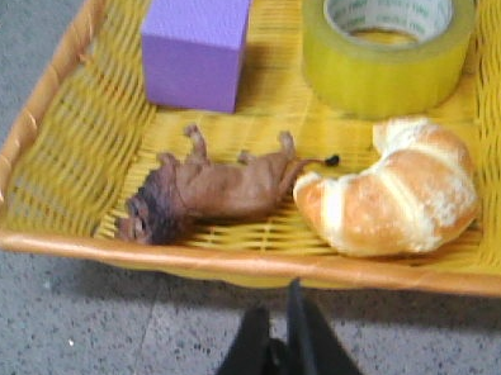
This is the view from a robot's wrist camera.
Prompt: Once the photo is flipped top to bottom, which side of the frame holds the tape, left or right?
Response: Right.

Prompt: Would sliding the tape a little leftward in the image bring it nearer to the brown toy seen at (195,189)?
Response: Yes.

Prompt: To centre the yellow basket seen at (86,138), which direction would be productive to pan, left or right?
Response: Left.

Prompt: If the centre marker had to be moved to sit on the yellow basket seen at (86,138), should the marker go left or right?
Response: Left.

